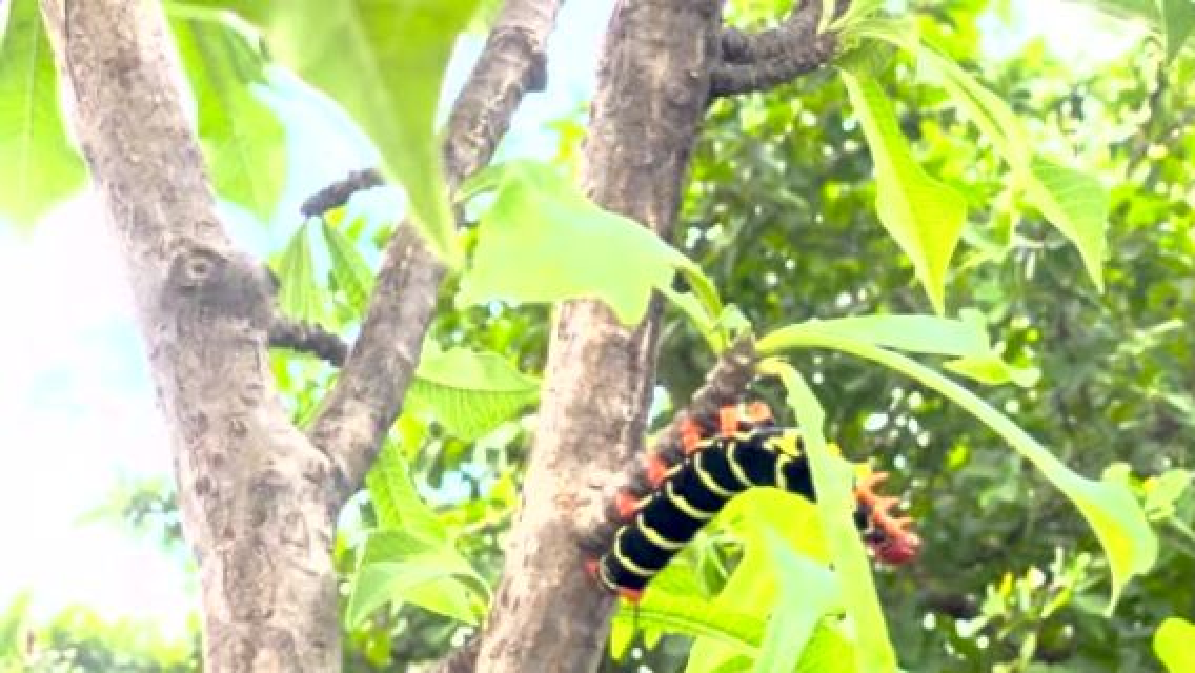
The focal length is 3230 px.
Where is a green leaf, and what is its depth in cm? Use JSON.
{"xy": [851, 575], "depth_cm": 107.6}
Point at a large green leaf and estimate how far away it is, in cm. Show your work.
Location: (1076, 488)
Edge pixels: (781, 329), (1156, 547)
Size in pixels = √((1156 − 781)² + (547 − 329)²) = 434 px
Real size ≈ 15.5 cm
Depth = focal length × real size ÷ size in pixels = 3230 × 15.5 ÷ 434 = 115.4 cm
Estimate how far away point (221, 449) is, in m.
1.239
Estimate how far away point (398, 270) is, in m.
1.306
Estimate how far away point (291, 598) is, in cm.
121.3
